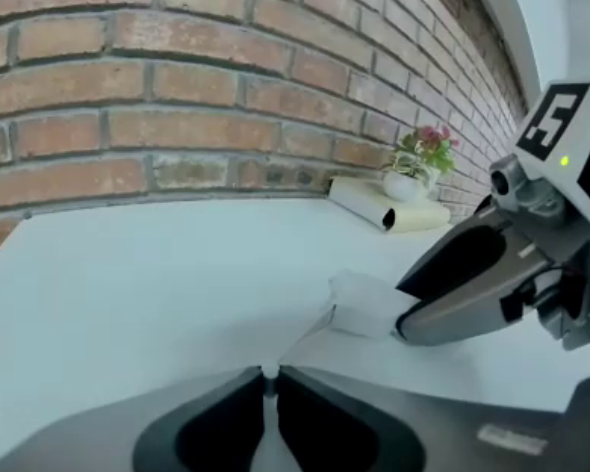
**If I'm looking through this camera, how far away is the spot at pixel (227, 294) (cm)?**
16.2

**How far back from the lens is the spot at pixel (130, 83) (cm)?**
20.2

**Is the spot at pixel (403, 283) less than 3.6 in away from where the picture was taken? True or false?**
false

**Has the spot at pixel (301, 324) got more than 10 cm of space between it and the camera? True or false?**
true

